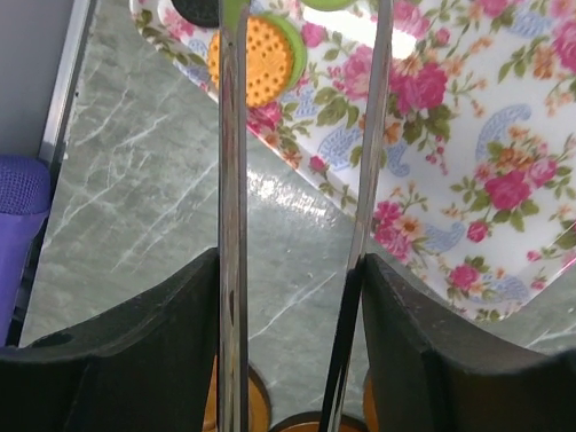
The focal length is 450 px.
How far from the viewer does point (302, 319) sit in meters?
0.313

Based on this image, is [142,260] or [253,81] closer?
[253,81]

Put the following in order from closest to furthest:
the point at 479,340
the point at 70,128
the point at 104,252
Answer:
the point at 479,340
the point at 70,128
the point at 104,252

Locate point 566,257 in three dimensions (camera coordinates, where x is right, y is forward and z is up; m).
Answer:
(0.164, 0.255, -0.024)

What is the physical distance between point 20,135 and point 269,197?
18.3 cm

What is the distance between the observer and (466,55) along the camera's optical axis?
0.242 meters

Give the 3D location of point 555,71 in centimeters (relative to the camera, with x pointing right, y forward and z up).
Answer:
(14.8, 23.7, 8.0)

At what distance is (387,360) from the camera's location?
9.6 centimetres

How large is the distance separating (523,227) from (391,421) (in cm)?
21.4

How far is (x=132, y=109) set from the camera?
0.291 meters

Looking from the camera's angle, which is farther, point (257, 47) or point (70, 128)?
point (70, 128)

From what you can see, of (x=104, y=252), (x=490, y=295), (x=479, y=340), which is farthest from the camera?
(x=104, y=252)

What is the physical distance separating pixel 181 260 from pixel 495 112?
223mm

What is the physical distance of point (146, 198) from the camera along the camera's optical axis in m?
0.308

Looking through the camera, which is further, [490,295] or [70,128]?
[70,128]

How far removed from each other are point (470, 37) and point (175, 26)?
170 millimetres

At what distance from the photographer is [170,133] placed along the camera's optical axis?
29.1cm

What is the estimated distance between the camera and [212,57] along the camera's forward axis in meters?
0.250

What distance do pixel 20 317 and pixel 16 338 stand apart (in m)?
0.018

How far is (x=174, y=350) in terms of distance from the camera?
0.314 feet

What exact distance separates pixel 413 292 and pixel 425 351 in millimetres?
37

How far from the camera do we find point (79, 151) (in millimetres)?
307

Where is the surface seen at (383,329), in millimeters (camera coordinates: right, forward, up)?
(22, 101, -26)
